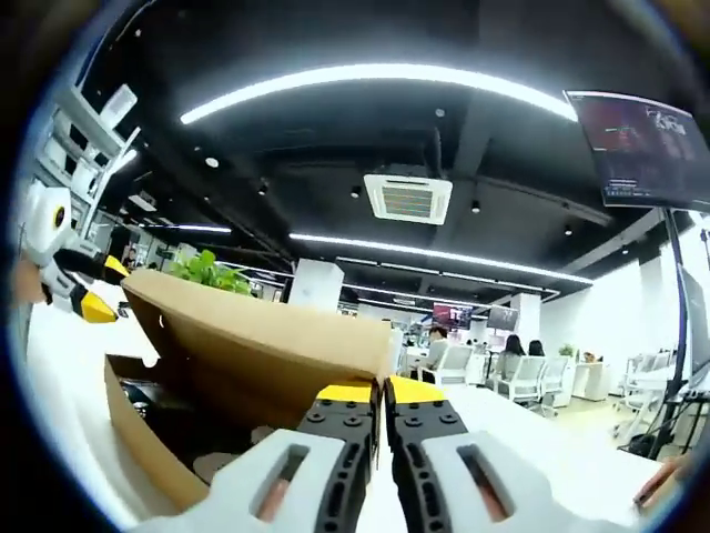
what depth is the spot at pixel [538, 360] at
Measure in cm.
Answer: Its depth is about 214.6 cm.
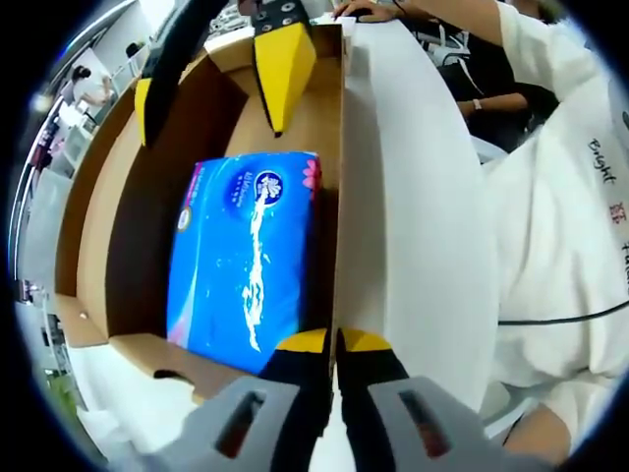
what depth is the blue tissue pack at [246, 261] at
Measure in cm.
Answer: Its depth is about 10.4 cm.
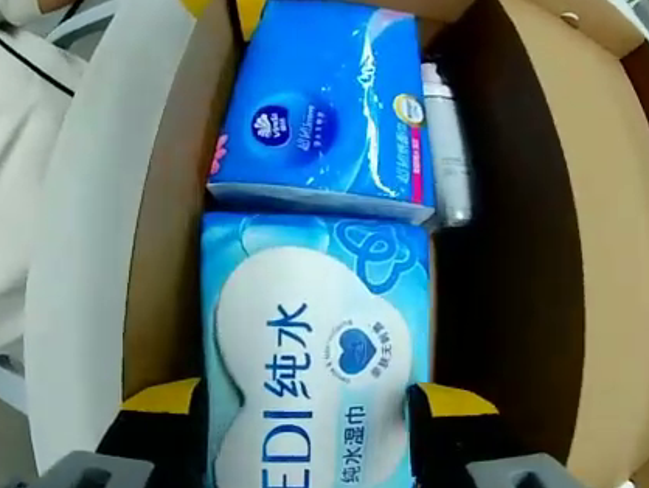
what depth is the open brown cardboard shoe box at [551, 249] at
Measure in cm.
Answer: Its depth is about 11.3 cm.
